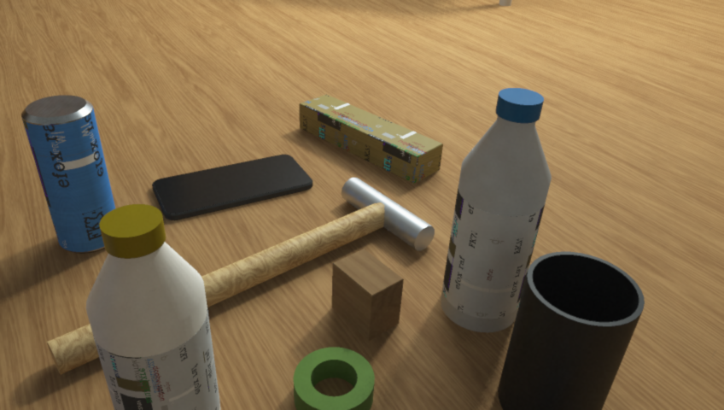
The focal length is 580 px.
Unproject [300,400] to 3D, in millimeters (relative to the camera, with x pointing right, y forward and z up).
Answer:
(-41, 384, -129)

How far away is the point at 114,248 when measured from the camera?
0.286 m

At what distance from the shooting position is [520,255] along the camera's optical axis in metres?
0.429

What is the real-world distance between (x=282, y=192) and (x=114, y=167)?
0.658 feet

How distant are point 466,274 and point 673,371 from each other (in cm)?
17.2

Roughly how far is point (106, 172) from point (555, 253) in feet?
1.248

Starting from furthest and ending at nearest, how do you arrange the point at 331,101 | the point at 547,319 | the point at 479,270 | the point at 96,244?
the point at 331,101, the point at 96,244, the point at 479,270, the point at 547,319

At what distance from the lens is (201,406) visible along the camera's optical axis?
34.7 cm

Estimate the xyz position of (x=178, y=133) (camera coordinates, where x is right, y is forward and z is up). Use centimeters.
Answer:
(-23.2, 73.7, 9.0)

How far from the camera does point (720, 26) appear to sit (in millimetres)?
1295

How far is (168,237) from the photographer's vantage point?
554mm

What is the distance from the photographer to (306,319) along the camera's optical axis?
47.0 cm

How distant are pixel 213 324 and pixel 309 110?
1.160 ft

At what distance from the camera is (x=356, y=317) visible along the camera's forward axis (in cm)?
45.5

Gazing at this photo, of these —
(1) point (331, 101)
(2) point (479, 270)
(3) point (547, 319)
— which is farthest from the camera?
(1) point (331, 101)

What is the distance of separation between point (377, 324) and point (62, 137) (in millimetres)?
289

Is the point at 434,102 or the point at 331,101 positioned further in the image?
the point at 434,102

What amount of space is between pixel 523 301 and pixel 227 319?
0.234m

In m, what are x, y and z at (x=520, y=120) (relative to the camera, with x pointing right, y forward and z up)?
(0.105, 0.385, 0.056)

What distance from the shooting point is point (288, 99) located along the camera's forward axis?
844 millimetres

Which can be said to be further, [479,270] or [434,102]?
[434,102]

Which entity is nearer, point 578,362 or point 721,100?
point 578,362

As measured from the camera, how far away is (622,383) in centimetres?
42.8
